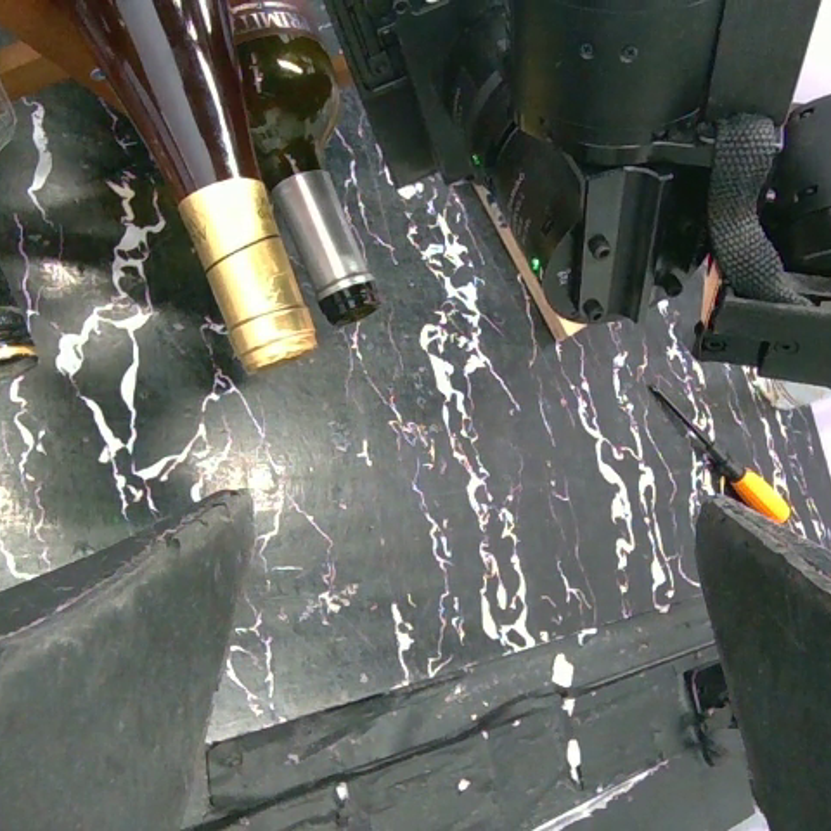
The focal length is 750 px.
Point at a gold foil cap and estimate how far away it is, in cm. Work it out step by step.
Pixel: (229, 208)
Edge pixels: (217, 184), (279, 361)
Apparent size = √((279 - 217)² + (361 - 184)²) = 188 px
True size ≈ 6.3 cm
Distance = focal length · true size / apparent size = 750 · 6.3 / 188 = 25.1 cm
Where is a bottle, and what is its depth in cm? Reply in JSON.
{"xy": [289, 85], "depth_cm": 34.1}
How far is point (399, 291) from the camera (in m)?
0.485
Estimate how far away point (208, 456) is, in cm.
37.4
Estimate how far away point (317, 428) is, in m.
0.418
